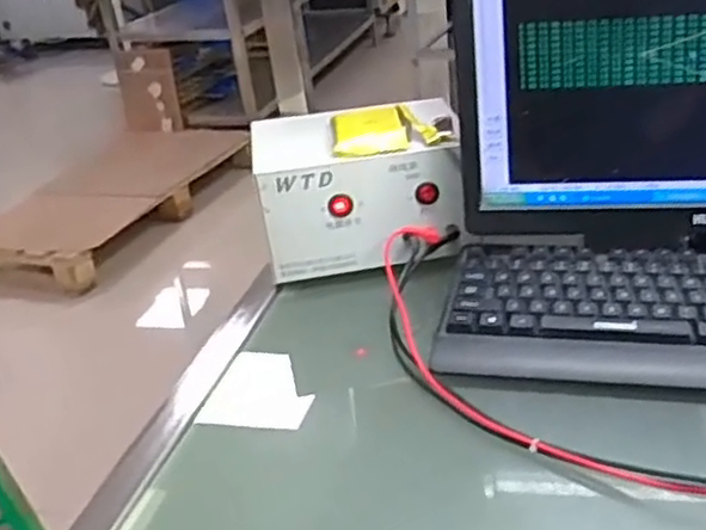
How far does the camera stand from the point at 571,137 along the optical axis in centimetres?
134.1

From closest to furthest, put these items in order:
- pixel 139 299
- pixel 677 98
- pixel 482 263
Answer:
pixel 482 263
pixel 677 98
pixel 139 299

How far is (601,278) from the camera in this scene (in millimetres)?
635

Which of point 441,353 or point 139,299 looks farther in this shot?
point 139,299

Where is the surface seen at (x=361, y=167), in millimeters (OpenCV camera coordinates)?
(10, -88, 719)

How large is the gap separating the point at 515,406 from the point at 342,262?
232mm

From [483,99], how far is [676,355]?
0.849 feet

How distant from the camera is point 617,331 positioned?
585 mm

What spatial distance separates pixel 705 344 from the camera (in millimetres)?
560

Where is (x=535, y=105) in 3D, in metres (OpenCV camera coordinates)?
(0.318, -0.275, 1.340)

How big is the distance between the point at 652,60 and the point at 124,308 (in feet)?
7.94

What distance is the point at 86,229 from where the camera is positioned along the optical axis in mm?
2576

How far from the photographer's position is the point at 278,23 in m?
0.80

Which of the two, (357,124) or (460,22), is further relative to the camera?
(357,124)

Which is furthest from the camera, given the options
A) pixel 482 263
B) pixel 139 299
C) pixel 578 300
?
pixel 139 299

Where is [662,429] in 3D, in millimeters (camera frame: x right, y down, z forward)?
(229, 121, 561)

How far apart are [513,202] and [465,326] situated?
124 mm

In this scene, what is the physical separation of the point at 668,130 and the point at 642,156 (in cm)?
7.3

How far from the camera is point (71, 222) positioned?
257.8 centimetres

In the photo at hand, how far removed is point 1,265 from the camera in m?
2.69

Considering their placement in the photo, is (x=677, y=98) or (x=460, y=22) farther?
(x=677, y=98)

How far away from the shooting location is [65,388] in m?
2.61

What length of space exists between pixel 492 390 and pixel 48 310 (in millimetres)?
2269
